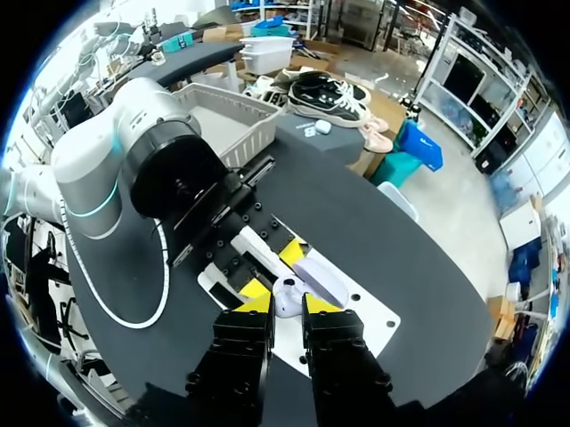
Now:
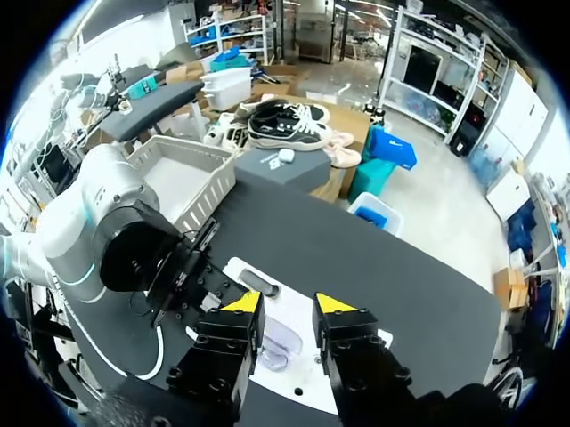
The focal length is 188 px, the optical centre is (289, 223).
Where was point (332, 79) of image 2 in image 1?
[372, 66]
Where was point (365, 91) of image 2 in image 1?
[402, 85]
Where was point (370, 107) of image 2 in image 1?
[407, 101]
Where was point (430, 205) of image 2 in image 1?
[445, 211]
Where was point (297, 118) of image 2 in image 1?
[340, 94]
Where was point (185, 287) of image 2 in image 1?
[221, 225]
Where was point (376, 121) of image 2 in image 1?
[410, 116]
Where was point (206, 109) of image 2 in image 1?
[241, 71]
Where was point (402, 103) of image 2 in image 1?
[437, 106]
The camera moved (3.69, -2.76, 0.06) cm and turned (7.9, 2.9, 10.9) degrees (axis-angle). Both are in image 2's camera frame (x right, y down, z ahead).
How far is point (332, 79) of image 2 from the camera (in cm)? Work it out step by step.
Same point in image 1: (372, 66)
Lens distortion: too large to triangulate
Depth ~ 277.4 cm
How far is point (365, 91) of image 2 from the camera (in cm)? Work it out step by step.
Same point in image 1: (402, 85)
Lens distortion: too large to triangulate
Depth ~ 253.1 cm
